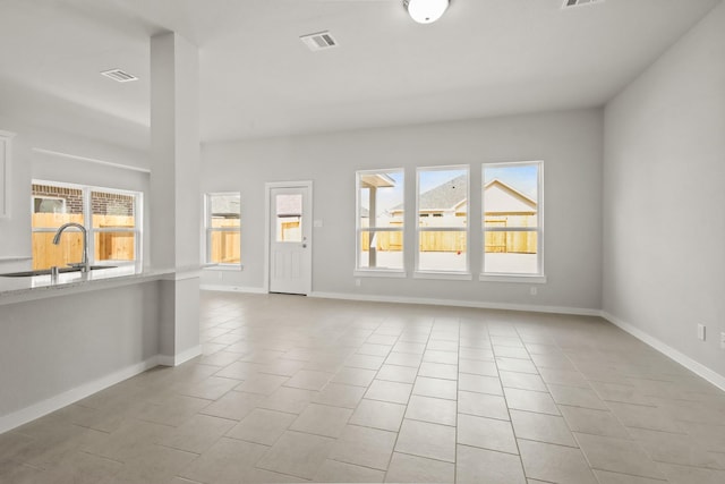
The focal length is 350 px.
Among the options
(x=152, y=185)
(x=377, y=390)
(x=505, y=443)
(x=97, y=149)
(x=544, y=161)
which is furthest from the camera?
(x=97, y=149)

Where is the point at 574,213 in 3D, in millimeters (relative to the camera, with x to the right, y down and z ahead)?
(3084, -411, 5023)

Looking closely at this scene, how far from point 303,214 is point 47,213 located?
158 inches

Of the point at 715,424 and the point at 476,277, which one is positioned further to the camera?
the point at 476,277

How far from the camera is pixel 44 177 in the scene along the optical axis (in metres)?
5.42

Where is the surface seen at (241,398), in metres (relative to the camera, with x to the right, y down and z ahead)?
(-0.85, 1.10, 2.43)

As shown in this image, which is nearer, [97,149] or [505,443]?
[505,443]

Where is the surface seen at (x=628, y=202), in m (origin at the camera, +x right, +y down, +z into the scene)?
(3.22, -0.48, 4.19)

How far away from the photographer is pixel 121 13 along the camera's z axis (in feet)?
8.97

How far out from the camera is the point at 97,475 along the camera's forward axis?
1645 millimetres

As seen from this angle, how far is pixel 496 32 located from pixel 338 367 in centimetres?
324

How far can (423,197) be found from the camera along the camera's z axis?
5785 millimetres

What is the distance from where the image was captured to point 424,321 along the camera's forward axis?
4527 millimetres

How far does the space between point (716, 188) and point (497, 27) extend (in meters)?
2.17

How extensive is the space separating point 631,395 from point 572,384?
366 mm

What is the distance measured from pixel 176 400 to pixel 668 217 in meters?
4.58

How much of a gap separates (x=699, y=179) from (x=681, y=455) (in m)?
2.30

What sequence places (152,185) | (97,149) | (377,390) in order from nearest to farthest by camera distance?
(377,390), (152,185), (97,149)

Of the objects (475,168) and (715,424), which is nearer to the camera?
(715,424)

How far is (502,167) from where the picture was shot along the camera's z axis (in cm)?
539

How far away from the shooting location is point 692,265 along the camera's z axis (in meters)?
3.00

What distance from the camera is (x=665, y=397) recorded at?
2.48 m

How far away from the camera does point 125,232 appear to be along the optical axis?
22.8 feet
